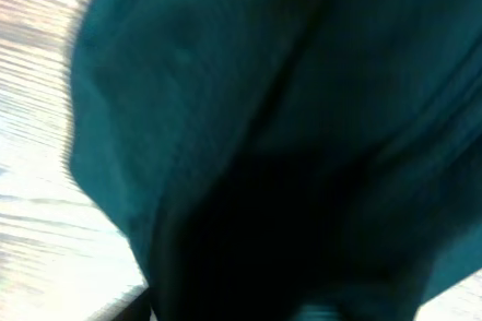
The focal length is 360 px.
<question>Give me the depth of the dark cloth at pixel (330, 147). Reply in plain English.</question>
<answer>Relative to the camera, the dark cloth sits at a depth of 6.5 in.</answer>
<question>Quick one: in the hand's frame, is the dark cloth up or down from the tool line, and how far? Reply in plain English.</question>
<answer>In end-effector coordinates, the vertical delta from the gripper's pointing axis to the dark cloth is 0.6 in up.</answer>
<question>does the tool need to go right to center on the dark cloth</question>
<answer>yes</answer>
